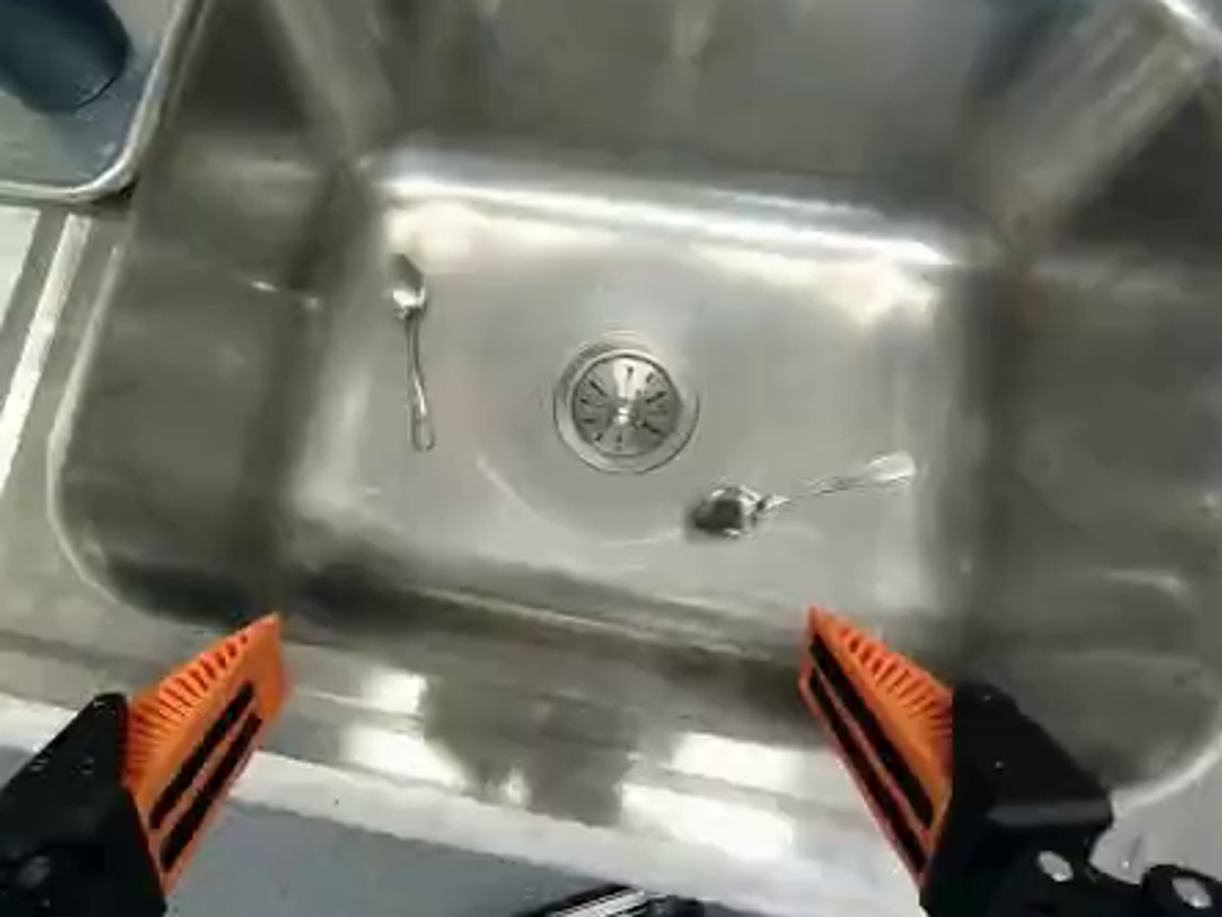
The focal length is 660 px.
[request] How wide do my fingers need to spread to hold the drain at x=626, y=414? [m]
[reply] Roughly 0.108 m.
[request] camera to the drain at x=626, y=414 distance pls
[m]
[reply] Roughly 0.524 m.
